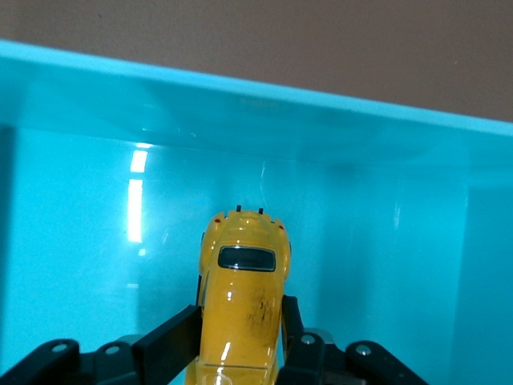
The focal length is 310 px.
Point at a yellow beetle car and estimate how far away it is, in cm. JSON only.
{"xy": [244, 258], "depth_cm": 14.6}
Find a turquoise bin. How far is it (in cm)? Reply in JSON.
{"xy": [123, 154], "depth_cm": 18.0}
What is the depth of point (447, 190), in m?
0.213
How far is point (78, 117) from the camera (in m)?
0.140
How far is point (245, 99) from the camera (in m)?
0.097
